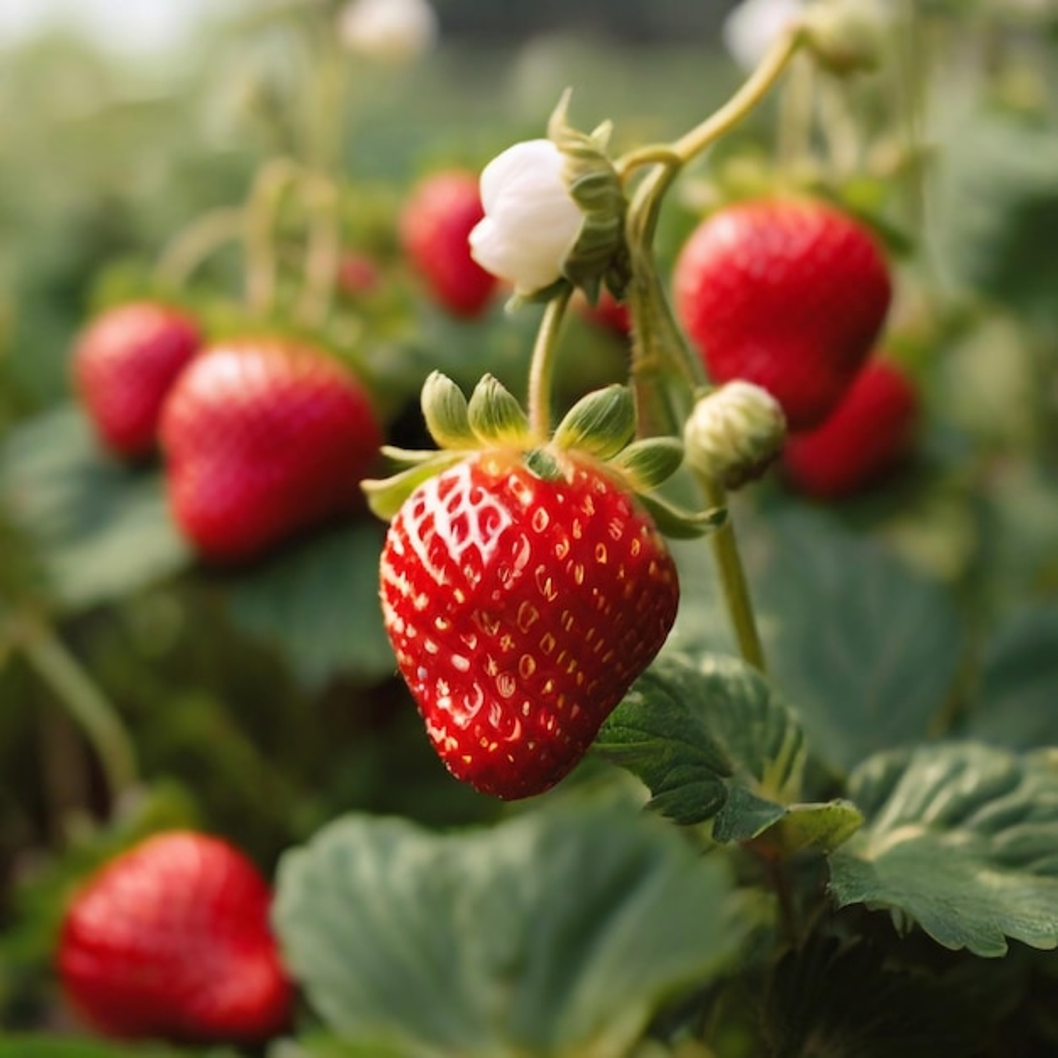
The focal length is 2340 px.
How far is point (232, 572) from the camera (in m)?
0.426
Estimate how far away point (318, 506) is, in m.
0.422
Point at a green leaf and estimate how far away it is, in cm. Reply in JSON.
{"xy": [504, 930], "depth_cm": 33.0}
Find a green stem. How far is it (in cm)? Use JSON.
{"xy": [708, 132], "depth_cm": 25.9}
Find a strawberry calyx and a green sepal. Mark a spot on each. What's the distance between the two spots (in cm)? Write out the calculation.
Strawberry calyx: pixel (541, 457), depth ≈ 24.7 cm
Green sepal: pixel (594, 205), depth ≈ 24.8 cm
Difference in the image plane ≈ 2.7 cm
Depth difference = 24.8 - 24.7 = 0.1 cm
Distance = √(difference in the image plane² + depth difference²) = √(2.7² + 0.1²) = 2.7 cm
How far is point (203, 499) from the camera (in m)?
0.408
